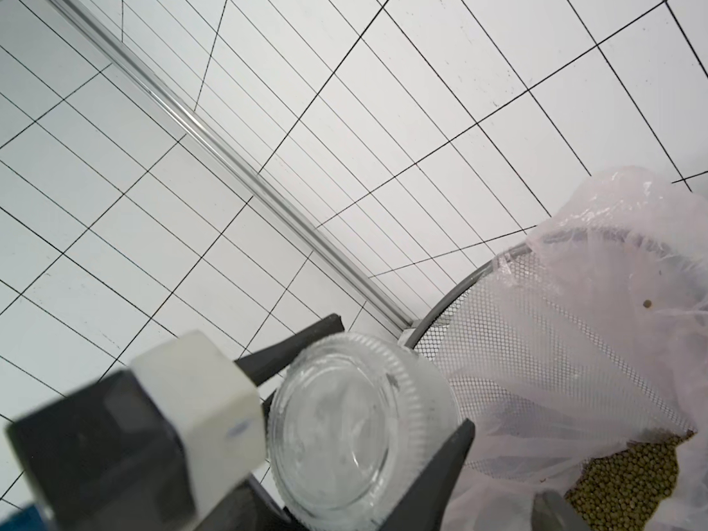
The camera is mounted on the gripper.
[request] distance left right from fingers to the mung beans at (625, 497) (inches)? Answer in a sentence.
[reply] The off-center distance of the mung beans at (625, 497) from the gripper centerline is 7.6 inches right.
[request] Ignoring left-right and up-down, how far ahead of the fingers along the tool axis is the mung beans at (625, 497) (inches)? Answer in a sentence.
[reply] The fingertips would draw even with the mung beans at (625, 497) after a forward move of 7.1 inches.
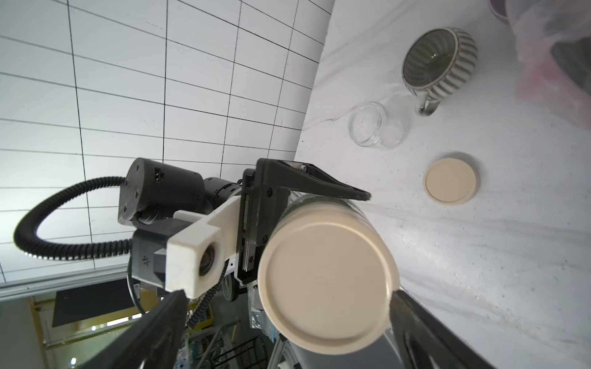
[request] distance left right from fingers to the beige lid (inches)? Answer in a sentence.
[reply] The off-center distance of the beige lid from the gripper centerline is 0.9 inches right.
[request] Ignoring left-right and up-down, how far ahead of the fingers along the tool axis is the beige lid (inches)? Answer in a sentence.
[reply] The fingertips would draw even with the beige lid after a forward move of 0.7 inches.
